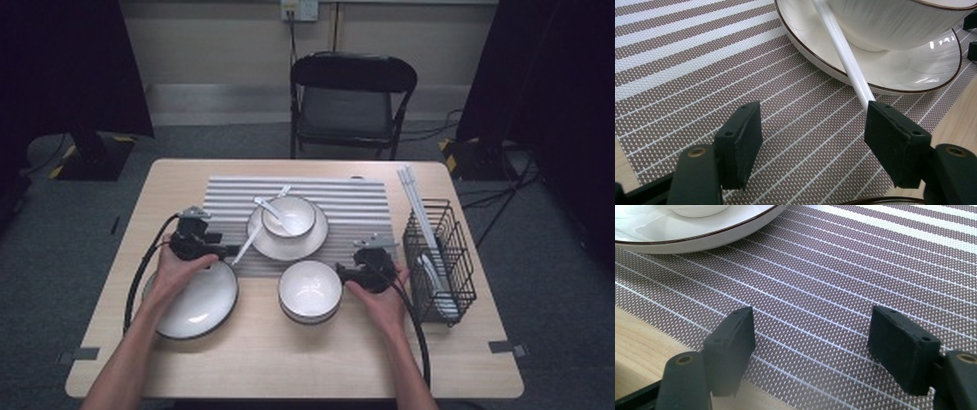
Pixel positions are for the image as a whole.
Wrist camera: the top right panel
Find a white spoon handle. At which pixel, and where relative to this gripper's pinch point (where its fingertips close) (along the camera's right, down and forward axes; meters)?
(846,55), offset (0.021, -0.037, 0.002)

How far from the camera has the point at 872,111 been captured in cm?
9.2

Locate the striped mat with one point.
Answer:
(700,77)

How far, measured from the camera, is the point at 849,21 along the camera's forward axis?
0.139m

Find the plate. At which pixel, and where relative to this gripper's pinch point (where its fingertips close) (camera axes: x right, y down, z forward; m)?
(905, 72), offset (0.094, -0.035, 0.060)

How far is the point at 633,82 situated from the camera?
0.125 meters

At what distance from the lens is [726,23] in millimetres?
171

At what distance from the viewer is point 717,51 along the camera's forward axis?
15.2cm

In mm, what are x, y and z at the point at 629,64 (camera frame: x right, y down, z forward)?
(-119, -27, 131)

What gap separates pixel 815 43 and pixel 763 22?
56mm

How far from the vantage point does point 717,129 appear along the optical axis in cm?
12.1

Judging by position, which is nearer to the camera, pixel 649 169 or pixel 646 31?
pixel 649 169

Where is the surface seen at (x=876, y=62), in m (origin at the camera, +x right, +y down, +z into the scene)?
(0.076, -0.038, 0.176)

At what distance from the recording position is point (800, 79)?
15.6 cm

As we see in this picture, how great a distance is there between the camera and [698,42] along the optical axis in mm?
153

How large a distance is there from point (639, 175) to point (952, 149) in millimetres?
147

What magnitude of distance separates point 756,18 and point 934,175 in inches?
7.20

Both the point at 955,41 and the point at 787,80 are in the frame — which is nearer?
the point at 787,80

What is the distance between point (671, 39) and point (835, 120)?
0.482 feet
